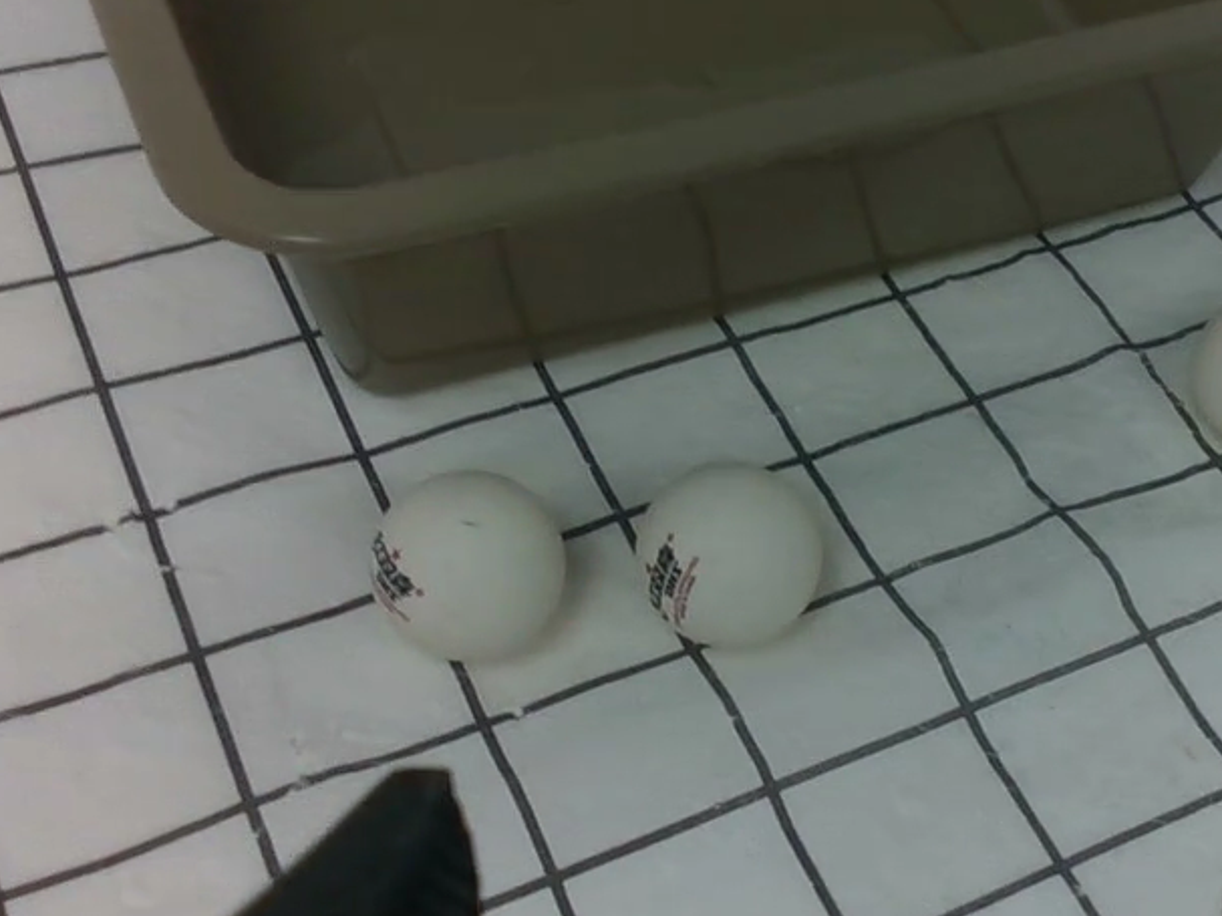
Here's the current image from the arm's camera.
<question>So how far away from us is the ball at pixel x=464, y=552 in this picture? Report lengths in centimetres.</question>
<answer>37 cm</answer>
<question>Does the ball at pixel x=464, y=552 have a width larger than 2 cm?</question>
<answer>yes</answer>
